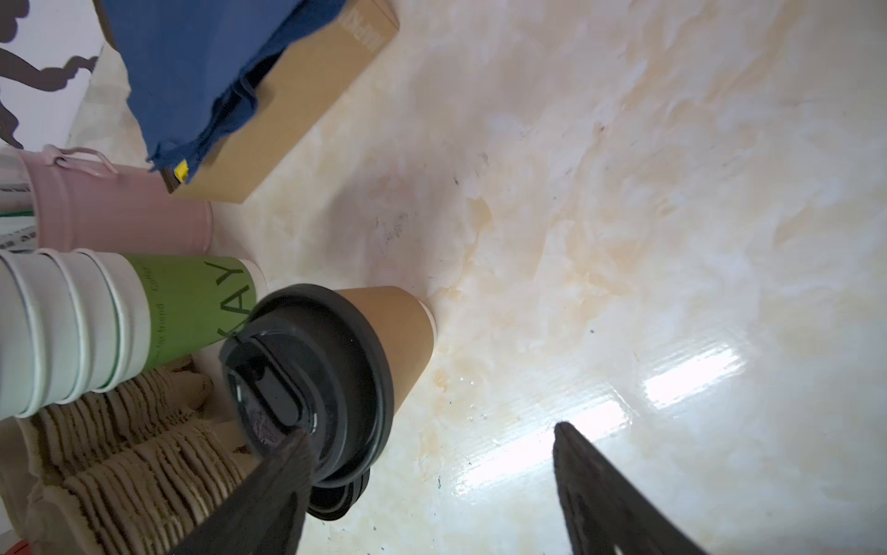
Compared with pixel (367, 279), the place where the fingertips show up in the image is lower.
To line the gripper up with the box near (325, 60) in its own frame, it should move 73 mm to the left and 110 mm up.
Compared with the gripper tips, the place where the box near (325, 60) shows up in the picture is higher.
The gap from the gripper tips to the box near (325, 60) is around 220 mm.
